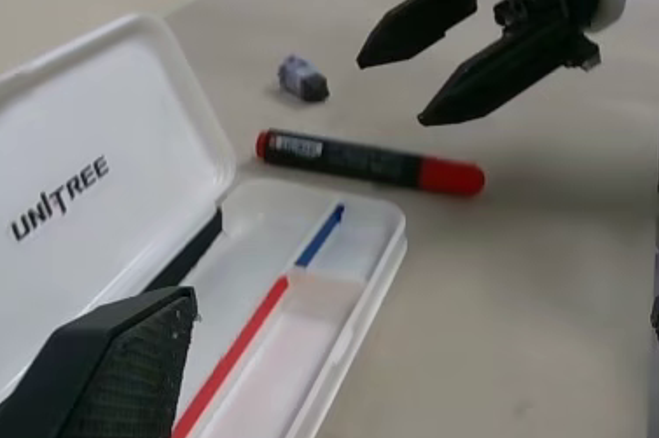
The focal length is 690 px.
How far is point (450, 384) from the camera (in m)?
0.265
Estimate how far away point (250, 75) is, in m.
0.479
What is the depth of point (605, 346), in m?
0.284
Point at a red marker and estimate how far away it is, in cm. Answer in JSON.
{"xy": [313, 154], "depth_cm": 38.3}
